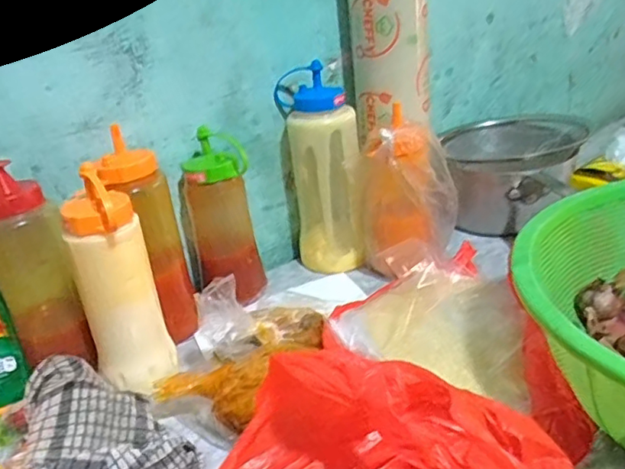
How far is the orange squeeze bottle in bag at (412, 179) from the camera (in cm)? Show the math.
Edge pixels: (395, 102), (431, 256)
Real size ≈ 18.6 cm
Size in the image = sqrt((431 - 395)^2 + (256 - 102)^2) = 158 px
Focal length ≈ 590 px
Distance = focal length * real size / size in the image = 590 * 18.6 / 158 = 69.5 cm
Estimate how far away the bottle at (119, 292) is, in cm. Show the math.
Edge pixels: (82, 164), (149, 394)
Real size ≈ 21.9 cm
Size in the image = sqrt((149 - 82)^2 + (394 - 164)^2) = 240 px
Distance = focal length * real size / size in the image = 590 * 21.9 / 240 = 53.8 cm
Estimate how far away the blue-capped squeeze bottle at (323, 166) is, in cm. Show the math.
Edge pixels: (311, 62), (346, 272)
Real size ≈ 26.1 cm
Size in the image = sqrt((346 - 311)^2 + (272 - 62)^2) = 213 px
Distance = focal length * real size / size in the image = 590 * 26.1 / 213 = 72.3 cm
